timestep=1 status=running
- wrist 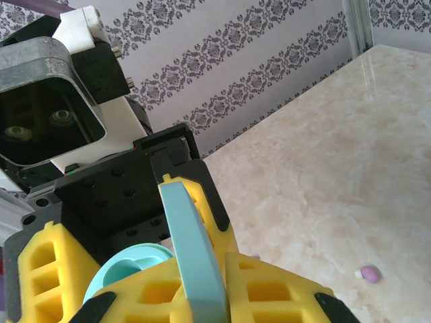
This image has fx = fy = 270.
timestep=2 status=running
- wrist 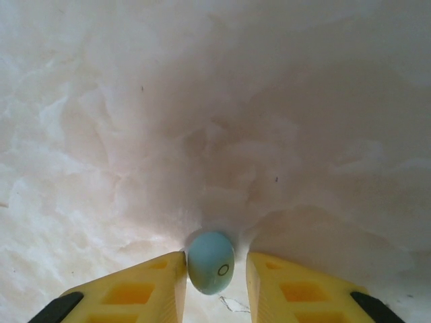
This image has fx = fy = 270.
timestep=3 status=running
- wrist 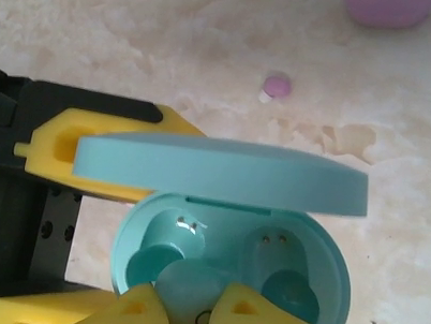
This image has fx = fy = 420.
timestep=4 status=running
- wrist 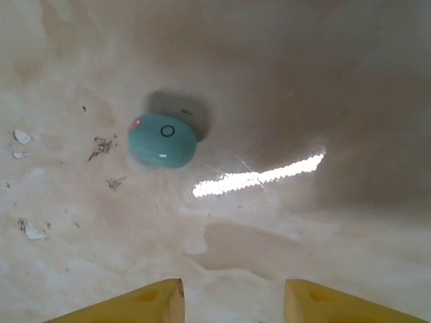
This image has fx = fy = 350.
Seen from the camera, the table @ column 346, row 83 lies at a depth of 8.7 cm.
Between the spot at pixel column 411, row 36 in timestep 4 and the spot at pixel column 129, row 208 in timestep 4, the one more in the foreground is the spot at pixel column 411, row 36 in timestep 4.
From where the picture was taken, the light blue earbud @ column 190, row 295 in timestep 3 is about 8.3 cm away.
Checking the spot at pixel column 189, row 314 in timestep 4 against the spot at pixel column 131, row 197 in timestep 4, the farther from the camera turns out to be the spot at pixel column 189, row 314 in timestep 4.
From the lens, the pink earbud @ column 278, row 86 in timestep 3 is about 34.0 cm away.
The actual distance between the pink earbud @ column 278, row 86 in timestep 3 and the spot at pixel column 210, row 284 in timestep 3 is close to 27.4 cm.
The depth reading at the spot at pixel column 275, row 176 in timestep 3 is 7.0 cm.
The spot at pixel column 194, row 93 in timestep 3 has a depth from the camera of 38.5 cm.
